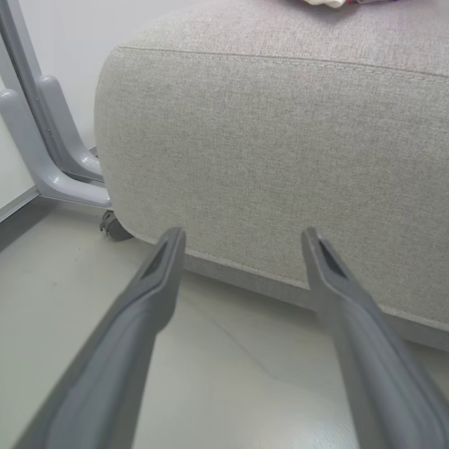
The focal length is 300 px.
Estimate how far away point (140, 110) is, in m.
0.281
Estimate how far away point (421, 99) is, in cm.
20.6
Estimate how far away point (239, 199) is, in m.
0.286
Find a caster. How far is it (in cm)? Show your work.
Position in the image: (110, 229)
Edges: (103, 216), (122, 240)
Apparent size = sqrt((122 - 103)**2 + (240 - 216)**2) = 31 px
Real size ~ 5.4 cm
Distance from the camera = focal length * real size / apparent size = 300 * 5.4 / 31 = 52.3 cm
